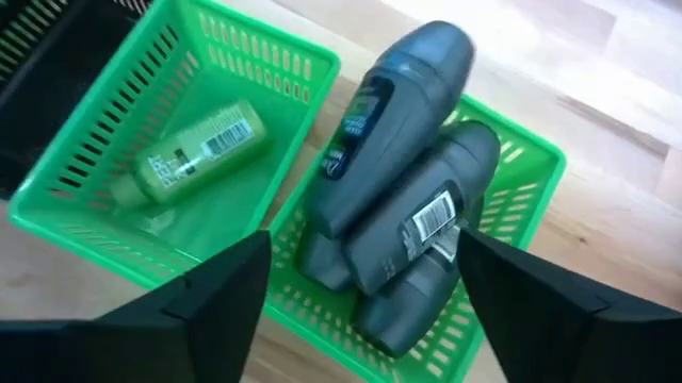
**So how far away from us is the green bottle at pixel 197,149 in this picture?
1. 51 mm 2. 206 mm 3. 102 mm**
2. 206 mm

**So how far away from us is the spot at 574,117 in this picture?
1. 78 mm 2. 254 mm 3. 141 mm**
2. 254 mm

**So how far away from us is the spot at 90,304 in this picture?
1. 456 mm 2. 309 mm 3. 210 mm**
3. 210 mm

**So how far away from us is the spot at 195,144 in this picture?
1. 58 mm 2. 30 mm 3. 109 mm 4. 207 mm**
4. 207 mm

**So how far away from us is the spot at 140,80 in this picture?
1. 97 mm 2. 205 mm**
2. 205 mm

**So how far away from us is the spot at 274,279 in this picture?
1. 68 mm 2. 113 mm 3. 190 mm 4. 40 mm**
3. 190 mm

